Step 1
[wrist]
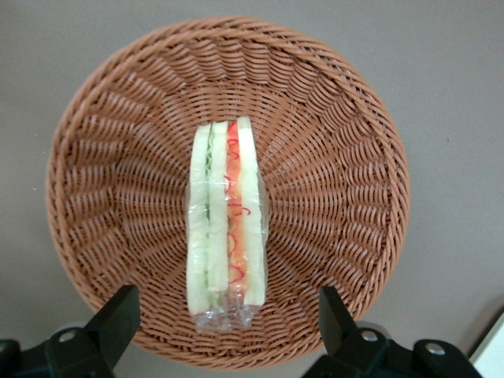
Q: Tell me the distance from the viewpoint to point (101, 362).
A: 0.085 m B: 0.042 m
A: A
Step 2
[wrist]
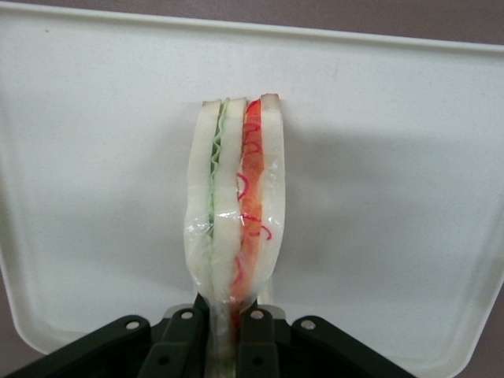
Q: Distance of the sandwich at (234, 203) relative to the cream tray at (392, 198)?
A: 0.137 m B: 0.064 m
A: A
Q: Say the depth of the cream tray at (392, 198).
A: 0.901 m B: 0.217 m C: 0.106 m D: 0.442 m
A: B
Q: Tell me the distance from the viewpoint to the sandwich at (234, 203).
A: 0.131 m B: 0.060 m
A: A
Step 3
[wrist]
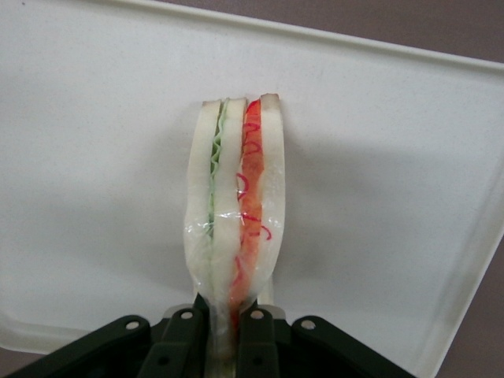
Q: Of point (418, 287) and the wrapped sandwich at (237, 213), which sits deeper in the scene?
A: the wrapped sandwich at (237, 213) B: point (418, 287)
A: B
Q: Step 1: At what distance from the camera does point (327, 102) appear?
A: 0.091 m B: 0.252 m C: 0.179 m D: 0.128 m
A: B
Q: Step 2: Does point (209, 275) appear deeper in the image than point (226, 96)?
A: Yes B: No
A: B
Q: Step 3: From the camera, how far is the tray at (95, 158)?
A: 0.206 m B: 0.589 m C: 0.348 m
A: A
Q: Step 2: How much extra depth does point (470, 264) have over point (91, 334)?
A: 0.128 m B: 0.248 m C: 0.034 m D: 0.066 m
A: A
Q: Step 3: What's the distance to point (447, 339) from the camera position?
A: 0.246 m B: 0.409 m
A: A
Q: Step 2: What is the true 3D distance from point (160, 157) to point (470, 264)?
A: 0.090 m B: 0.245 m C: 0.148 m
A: B
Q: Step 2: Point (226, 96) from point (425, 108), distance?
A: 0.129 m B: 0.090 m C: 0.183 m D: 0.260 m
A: A
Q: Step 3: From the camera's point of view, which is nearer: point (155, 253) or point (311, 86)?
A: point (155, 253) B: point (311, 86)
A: B
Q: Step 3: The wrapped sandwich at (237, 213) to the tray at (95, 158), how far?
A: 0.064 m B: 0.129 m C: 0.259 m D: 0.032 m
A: B
